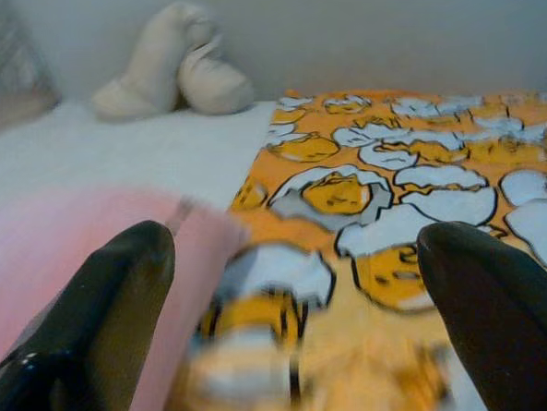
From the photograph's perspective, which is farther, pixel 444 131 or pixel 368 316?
pixel 444 131

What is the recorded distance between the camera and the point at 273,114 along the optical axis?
3.274 ft

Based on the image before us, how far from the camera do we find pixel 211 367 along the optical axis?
0.261m

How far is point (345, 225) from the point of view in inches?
19.29

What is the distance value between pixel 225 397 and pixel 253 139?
0.667 meters

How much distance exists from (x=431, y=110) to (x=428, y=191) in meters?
0.474

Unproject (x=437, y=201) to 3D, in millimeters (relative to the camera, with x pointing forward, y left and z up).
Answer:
(531, -231, 5)

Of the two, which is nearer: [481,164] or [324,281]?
[324,281]

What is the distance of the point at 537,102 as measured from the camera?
0.964 meters

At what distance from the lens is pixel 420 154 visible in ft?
2.281

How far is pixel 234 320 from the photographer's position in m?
0.344

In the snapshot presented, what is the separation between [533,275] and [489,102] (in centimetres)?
109.9

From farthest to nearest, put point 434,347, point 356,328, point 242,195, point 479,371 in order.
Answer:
point 242,195
point 356,328
point 434,347
point 479,371

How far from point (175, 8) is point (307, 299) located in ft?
3.143

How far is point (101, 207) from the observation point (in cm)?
32.2

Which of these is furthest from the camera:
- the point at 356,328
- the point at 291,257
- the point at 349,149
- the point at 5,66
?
the point at 5,66

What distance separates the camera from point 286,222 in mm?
501

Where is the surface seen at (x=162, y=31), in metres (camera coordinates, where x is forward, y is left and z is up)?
(1.027, 0.308, 0.481)

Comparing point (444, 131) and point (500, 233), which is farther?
point (444, 131)

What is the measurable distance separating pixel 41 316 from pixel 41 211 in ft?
0.944

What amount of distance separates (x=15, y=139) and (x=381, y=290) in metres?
1.024

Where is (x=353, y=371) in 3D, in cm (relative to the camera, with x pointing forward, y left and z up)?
(24.4, -5.2, -10.8)

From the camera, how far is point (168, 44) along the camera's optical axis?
40.70 inches
